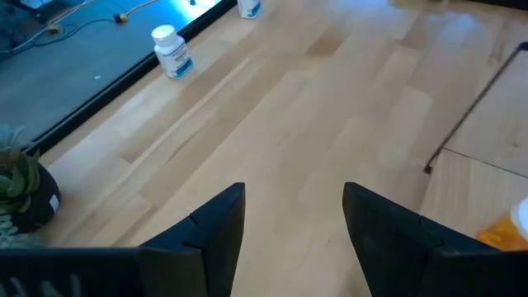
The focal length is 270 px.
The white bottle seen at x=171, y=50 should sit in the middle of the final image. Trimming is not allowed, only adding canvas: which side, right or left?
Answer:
Left
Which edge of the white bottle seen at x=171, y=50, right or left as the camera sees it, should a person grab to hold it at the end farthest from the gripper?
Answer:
Left
